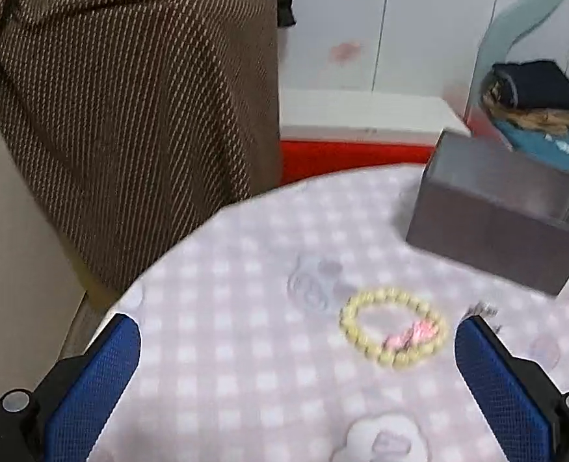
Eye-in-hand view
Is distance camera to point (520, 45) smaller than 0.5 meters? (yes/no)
no
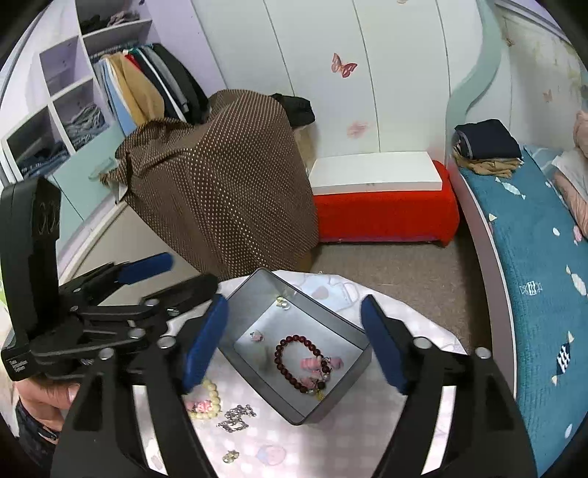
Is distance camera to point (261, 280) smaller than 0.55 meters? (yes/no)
yes
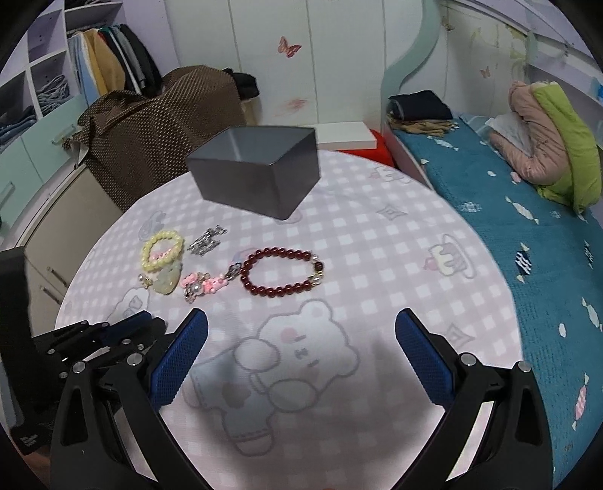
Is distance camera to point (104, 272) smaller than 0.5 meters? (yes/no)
yes
